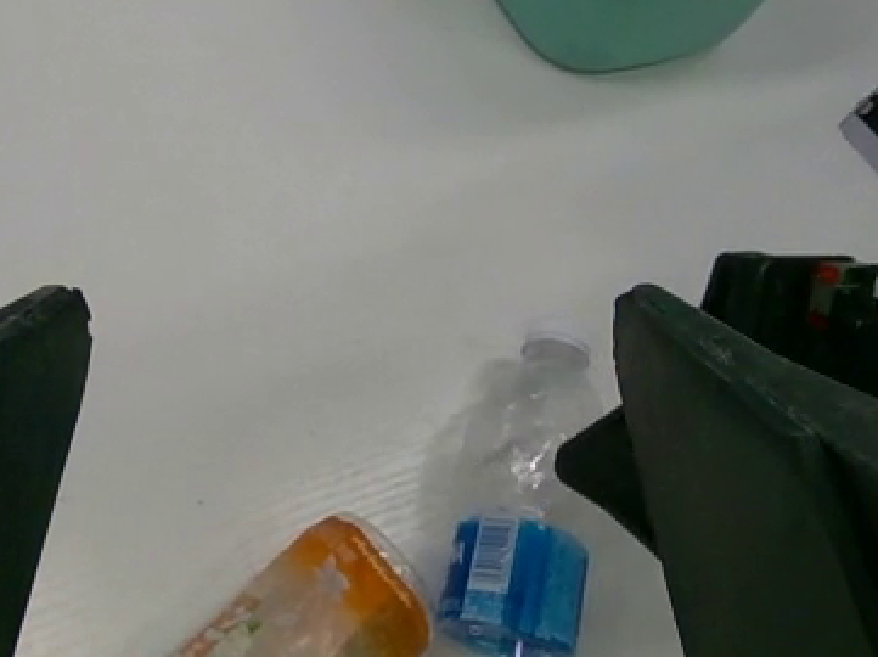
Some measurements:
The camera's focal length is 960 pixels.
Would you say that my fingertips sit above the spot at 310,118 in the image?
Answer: no
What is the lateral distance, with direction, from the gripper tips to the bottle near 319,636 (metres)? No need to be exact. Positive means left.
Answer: 0.02
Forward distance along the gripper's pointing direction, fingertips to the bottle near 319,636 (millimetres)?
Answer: 8
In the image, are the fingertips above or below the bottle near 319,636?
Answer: above
